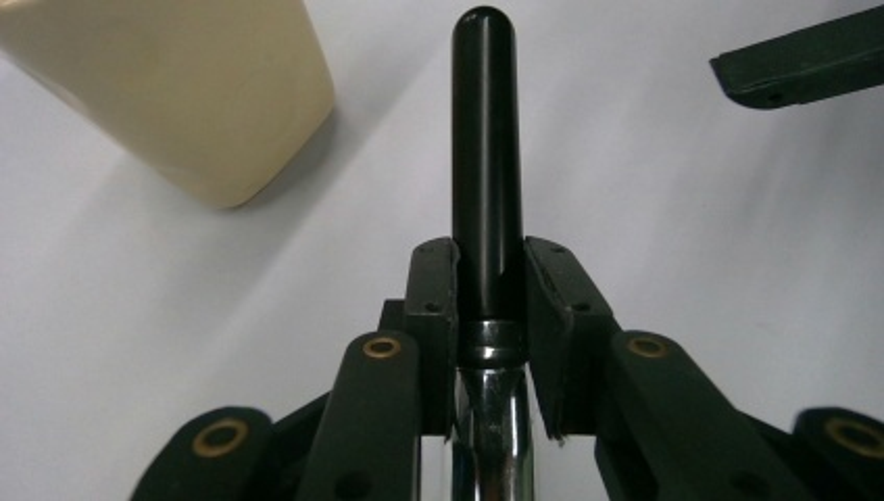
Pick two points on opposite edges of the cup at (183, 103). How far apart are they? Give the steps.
Actual size ≈ 9.6 cm
Edge pixels: (67, 103), (332, 103)
Size in the image = 332 − 67 = 265 px
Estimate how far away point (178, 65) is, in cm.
13.1
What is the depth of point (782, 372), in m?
0.166
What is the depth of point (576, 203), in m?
0.193
